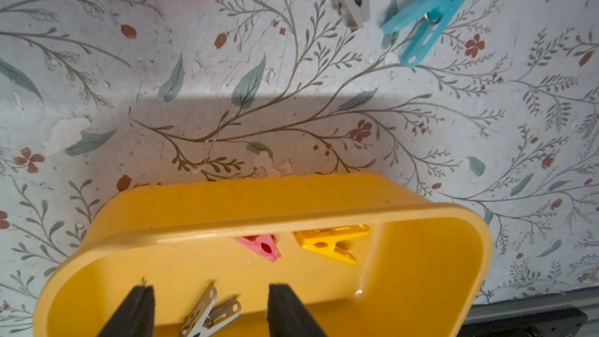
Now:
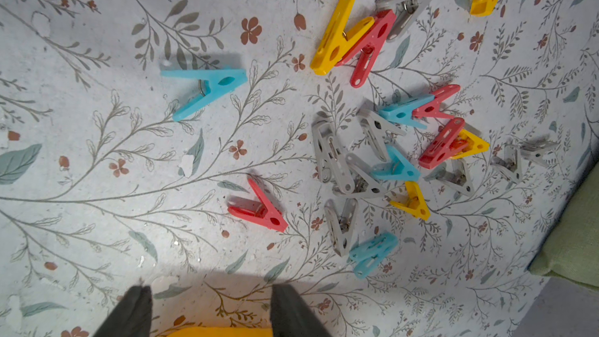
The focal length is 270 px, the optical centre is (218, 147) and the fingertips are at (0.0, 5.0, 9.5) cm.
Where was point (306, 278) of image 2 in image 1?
[310, 90]
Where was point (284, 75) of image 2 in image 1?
out of view
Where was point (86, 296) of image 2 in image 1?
out of view
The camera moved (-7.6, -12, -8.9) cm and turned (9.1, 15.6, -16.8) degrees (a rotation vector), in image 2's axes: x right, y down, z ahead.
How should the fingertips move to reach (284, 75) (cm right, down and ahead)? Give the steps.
In image 1: out of view, so can't triangulate
Estimated depth ≈ 20.2 cm
Right of the camera ≈ 5.0 cm
Down from the camera ≈ -5.1 cm
Offset = (right, down, depth) − fingertips = (5.0, -5.1, 20.2) − (0.0, 5.0, 9.5) = (5.0, -10.1, 10.7) cm
Between the fingers? no
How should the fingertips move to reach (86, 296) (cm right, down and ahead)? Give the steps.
In image 1: out of view, so can't triangulate
Estimated depth ≈ 19.7 cm
Right of the camera ≈ -9.6 cm
Down from the camera ≈ 10.2 cm
Offset = (right, down, depth) − fingertips = (-9.6, 10.2, 19.7) − (0.0, 5.0, 9.5) = (-9.6, 5.2, 10.2) cm
Between the fingers? no
